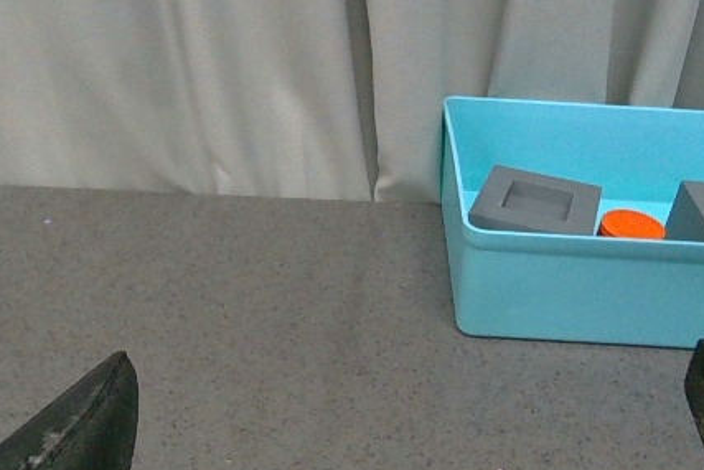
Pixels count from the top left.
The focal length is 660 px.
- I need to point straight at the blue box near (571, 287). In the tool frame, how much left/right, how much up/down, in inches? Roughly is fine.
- 6 inches to the right, 8 inches down
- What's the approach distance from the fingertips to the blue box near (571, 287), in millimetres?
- ~311 millimetres
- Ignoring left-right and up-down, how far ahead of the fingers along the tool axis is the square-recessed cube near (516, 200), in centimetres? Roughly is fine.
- ~39 centimetres
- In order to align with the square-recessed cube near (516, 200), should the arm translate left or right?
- Right
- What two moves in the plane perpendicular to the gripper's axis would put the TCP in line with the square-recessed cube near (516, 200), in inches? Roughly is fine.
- 5 inches to the right, 6 inches down
